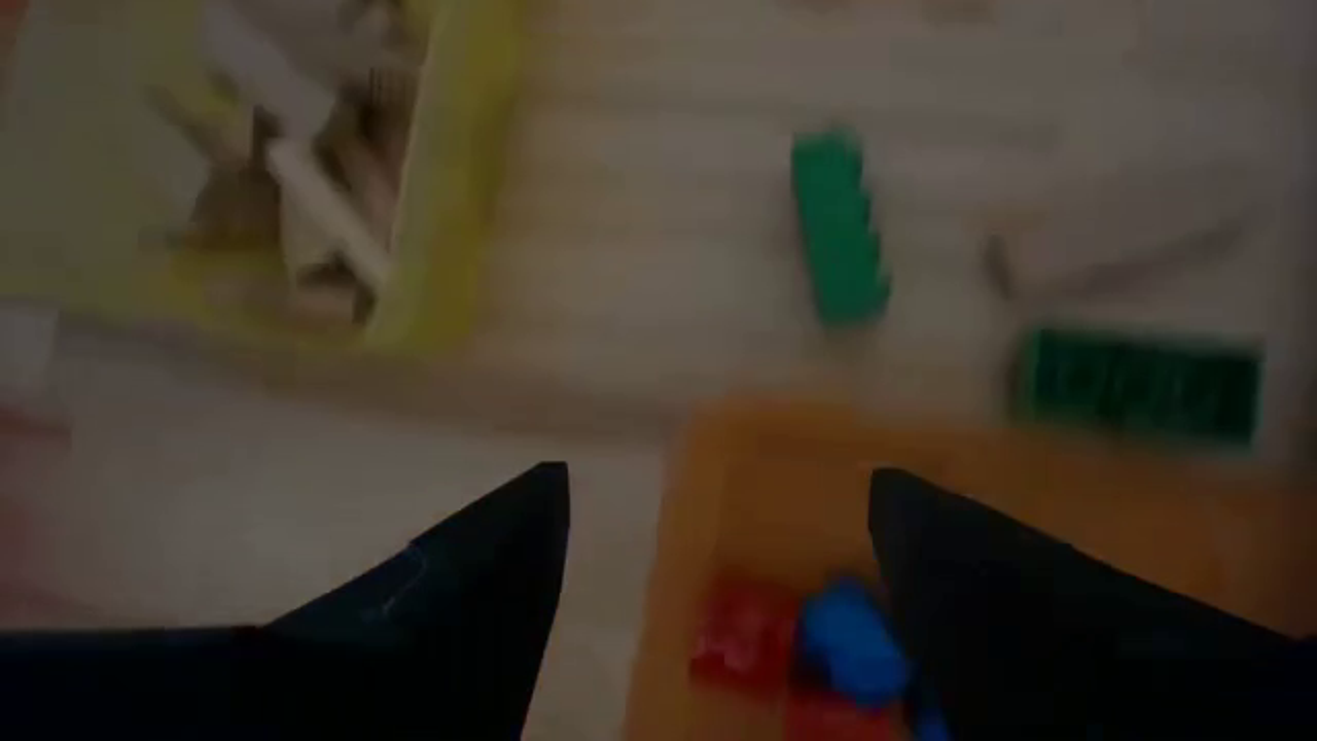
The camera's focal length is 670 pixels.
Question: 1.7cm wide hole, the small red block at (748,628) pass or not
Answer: No

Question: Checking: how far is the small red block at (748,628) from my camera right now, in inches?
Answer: 9.0

